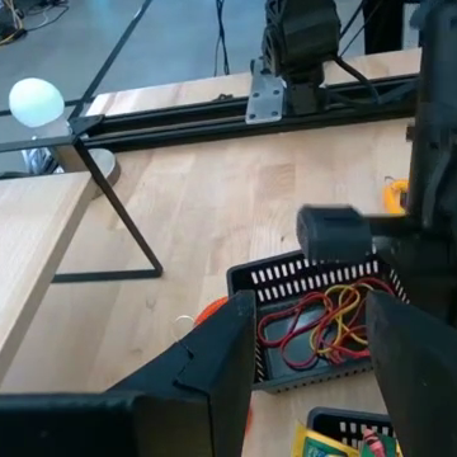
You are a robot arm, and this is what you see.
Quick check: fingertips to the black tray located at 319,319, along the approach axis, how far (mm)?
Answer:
223 millimetres
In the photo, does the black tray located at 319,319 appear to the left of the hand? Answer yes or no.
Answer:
no
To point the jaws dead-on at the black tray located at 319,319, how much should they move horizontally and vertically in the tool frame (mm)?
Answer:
32 millimetres right and 143 millimetres down
